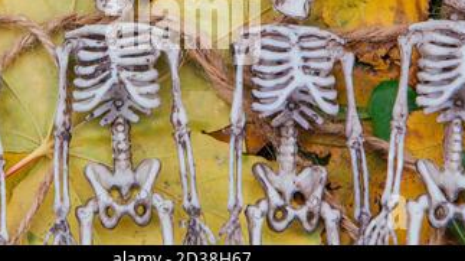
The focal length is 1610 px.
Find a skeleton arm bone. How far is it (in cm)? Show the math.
Location: (395, 150)
Edges: (380, 242), (411, 32)
Size in the image = √((411 − 380)² + (242 − 32)²) = 212 px
True size ≈ 6.4 cm
Distance from the camera = focal length × true size / size in the image = 1610 × 6.4 / 212 = 48.6 cm
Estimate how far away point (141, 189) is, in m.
0.48
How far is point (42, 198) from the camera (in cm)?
48.7
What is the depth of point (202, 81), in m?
0.50
